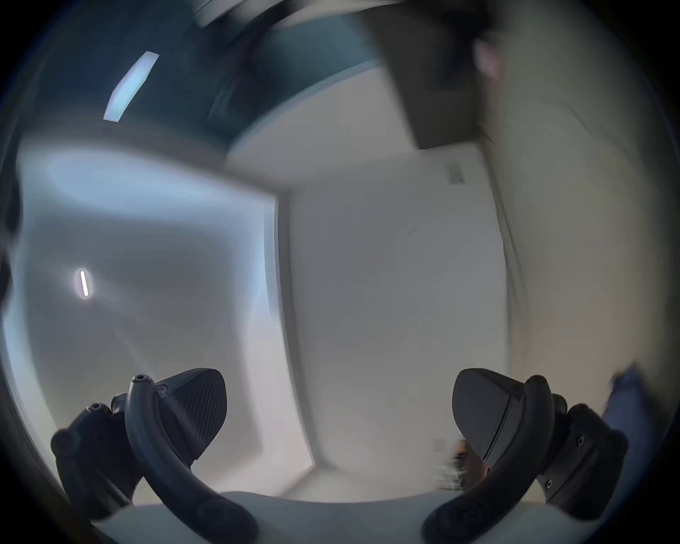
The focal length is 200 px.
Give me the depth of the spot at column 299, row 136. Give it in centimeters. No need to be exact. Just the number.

116

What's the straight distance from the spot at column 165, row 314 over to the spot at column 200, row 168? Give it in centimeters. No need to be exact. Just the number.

110

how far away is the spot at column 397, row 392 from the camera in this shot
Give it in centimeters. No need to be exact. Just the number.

145

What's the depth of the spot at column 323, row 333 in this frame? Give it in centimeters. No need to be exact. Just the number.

183

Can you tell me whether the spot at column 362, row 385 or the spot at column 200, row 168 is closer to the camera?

spot at column 200, row 168

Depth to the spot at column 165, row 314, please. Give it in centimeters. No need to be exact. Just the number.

107

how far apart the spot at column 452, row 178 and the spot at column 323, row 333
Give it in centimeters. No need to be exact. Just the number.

170

